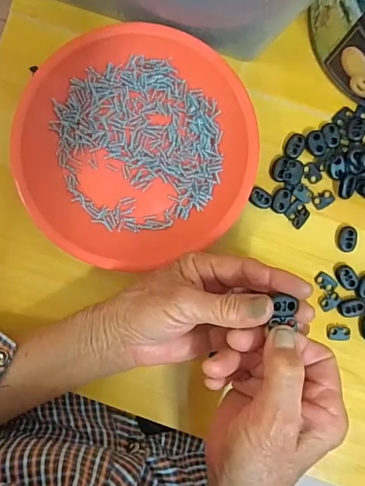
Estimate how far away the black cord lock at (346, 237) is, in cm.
34.4
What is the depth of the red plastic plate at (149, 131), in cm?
33.6
